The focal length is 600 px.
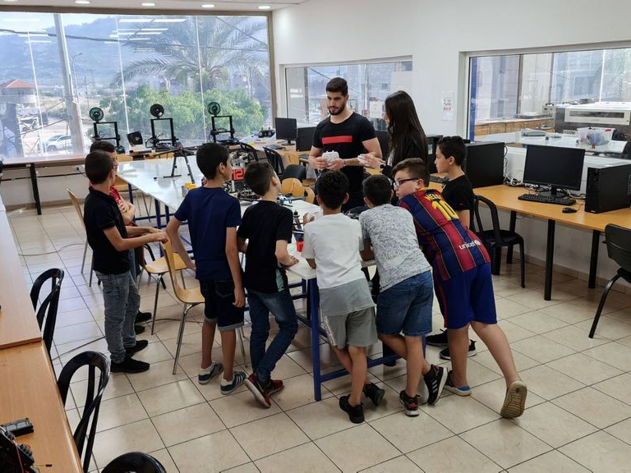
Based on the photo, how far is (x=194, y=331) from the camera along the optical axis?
4.25m

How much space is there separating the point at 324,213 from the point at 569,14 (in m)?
3.23

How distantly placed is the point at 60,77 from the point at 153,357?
21.1 ft

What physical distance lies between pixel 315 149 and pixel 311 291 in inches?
60.5

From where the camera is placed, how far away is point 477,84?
6.18 metres

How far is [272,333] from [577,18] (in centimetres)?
345

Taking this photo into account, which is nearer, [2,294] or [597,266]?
[2,294]

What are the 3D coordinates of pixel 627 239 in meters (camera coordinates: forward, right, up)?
(3.69, 1.91, -0.02)

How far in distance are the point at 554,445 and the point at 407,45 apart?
199 inches

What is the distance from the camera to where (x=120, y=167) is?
6961mm

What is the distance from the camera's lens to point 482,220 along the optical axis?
6.02 meters

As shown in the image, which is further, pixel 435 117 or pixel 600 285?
pixel 435 117

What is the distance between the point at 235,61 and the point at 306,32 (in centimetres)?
143

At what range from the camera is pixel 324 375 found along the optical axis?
3323 mm

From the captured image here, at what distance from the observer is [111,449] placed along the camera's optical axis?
2886 mm

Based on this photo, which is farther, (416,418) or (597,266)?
(597,266)

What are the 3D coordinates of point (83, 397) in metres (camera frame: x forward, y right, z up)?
(3.38, -1.31, -0.91)

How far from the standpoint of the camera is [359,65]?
809cm

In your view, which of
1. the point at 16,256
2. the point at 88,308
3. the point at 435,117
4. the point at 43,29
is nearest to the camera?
the point at 16,256

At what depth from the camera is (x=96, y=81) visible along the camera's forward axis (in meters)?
8.99

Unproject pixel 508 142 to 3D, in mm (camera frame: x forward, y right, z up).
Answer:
(5786, 1858, 903)

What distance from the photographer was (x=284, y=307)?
3.12 m

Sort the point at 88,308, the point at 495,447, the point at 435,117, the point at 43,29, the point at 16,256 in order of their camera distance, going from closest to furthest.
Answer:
the point at 495,447, the point at 16,256, the point at 88,308, the point at 435,117, the point at 43,29
